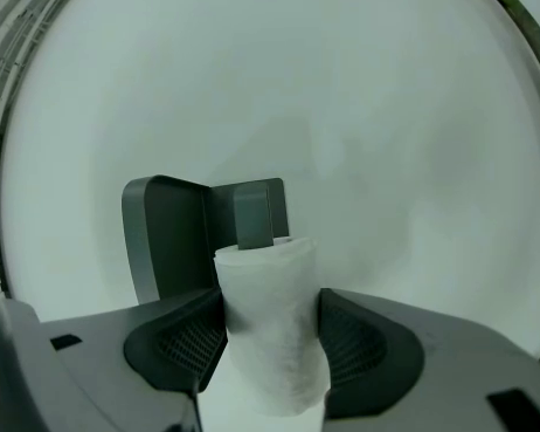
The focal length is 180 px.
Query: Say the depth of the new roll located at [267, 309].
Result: 8.1 cm
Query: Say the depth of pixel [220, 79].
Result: 17.6 cm
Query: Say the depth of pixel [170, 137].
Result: 18.5 cm
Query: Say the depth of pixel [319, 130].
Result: 17.7 cm
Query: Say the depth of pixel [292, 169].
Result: 17.9 cm
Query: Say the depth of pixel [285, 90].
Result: 17.5 cm
